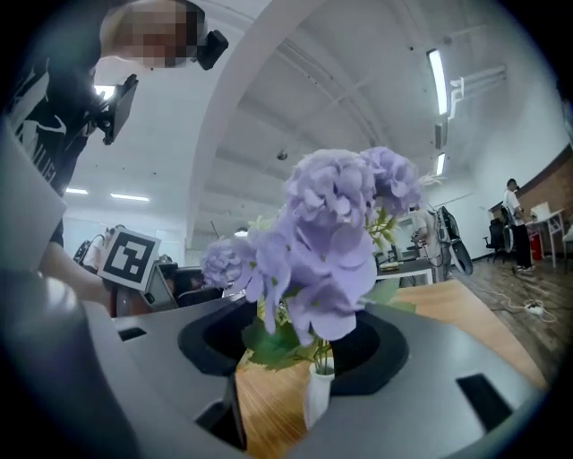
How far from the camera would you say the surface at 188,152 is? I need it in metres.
roughly 2.50 metres
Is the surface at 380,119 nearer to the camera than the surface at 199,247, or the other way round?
the surface at 380,119
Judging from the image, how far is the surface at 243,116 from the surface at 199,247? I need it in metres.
roughly 5.71 metres
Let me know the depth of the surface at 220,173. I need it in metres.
roughly 3.46 metres
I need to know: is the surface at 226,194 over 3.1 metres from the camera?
yes
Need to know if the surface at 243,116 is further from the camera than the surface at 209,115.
yes
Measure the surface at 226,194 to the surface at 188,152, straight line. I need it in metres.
roughly 2.04 metres
